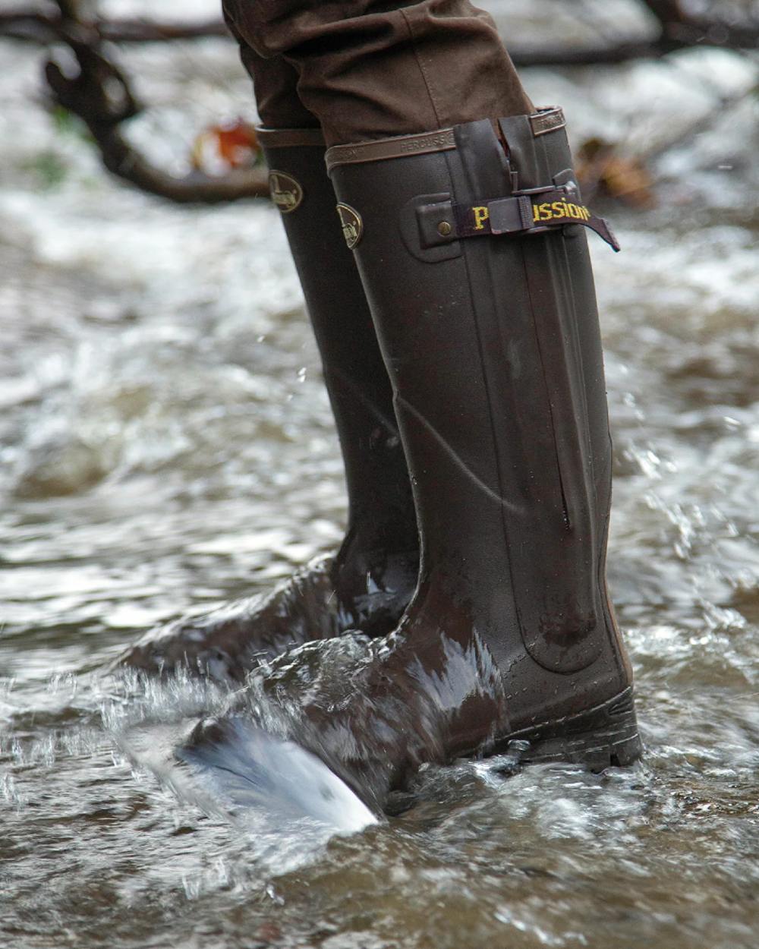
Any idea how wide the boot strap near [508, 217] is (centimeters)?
2.1 centimeters
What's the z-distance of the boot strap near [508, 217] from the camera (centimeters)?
115.1 centimeters
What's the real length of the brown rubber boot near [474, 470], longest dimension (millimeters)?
408 millimeters
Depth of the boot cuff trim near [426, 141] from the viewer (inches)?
45.2 inches
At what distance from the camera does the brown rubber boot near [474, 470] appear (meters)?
1.193 meters
